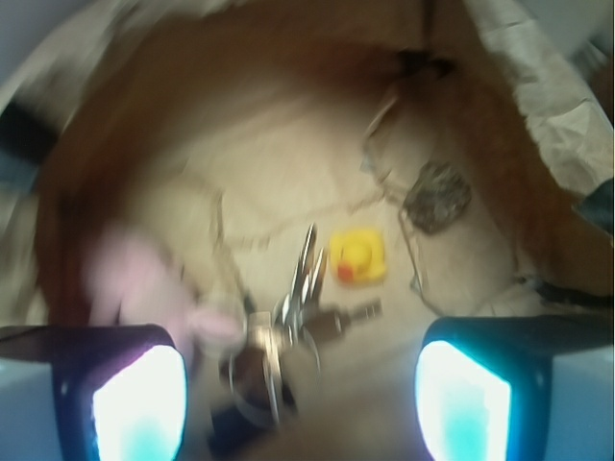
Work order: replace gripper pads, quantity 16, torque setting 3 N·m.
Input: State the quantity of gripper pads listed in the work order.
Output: The work order lists 16 gripper pads.
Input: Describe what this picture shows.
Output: A blurry view from above shows a brown surface with a small yellow object, a grey rock-like lump, some metal items and a soft pink object, with two glowing gripper fingers at the bottom.
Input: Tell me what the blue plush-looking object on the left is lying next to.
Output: The plush-looking object on the left is pink, not blue, and it lies next to some metal items.
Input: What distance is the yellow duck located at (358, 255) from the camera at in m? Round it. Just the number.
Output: 0.17
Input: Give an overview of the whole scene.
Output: The camera looks down past two brightly glowing gripper fingers at a cluttered brown surface. Small items, including shiny metal pieces, a yellow object and a grey lump, lie among thin cord-like lines. Crumpled pale material runs along the upper edges, and much of the image is blurred.
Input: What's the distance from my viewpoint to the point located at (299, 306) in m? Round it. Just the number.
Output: 0.19
